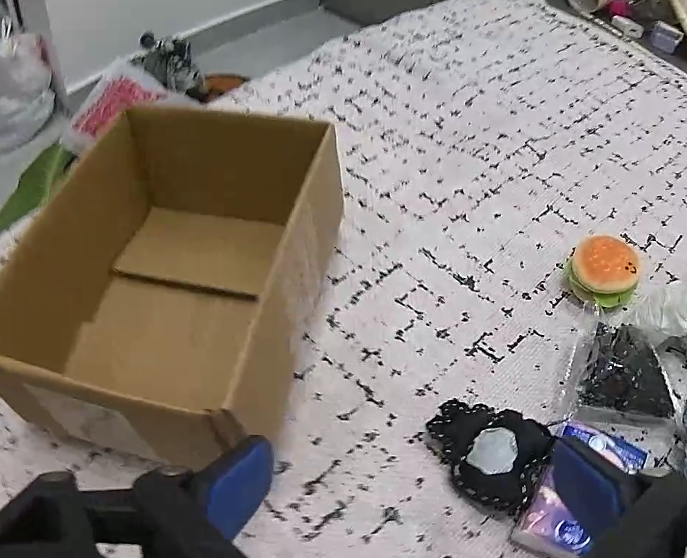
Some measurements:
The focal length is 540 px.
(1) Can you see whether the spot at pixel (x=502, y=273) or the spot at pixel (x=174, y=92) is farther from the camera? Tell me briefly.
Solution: Looks like the spot at pixel (x=174, y=92).
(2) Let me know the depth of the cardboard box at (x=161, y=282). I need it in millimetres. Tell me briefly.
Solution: It's about 354 mm away.
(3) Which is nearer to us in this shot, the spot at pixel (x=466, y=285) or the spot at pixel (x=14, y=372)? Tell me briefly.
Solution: The spot at pixel (x=14, y=372), it seems.
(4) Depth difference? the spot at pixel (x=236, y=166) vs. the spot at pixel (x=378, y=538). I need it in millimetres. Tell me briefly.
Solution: Just about 100 mm.
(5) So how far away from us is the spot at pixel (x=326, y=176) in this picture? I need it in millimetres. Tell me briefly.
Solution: About 308 mm.
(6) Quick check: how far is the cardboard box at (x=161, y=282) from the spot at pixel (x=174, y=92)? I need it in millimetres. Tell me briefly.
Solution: It comes to 1017 mm.
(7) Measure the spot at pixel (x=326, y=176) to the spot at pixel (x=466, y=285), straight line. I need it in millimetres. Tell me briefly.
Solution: Roughly 123 mm in a straight line.
